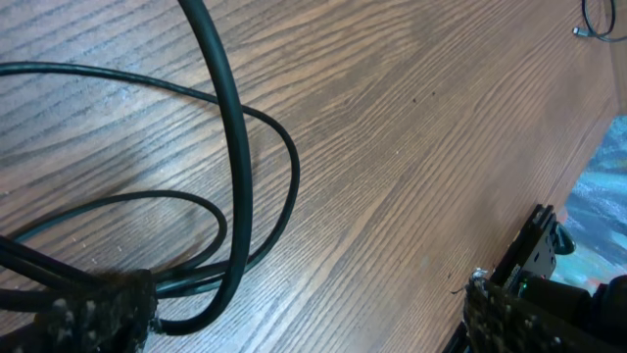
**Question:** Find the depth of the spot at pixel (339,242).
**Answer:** 264 mm

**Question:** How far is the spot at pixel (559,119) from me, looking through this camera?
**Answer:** 500 mm

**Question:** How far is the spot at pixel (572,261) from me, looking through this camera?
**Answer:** 966 mm

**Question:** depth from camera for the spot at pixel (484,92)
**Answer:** 375 mm

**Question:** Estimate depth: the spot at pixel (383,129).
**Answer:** 286 mm

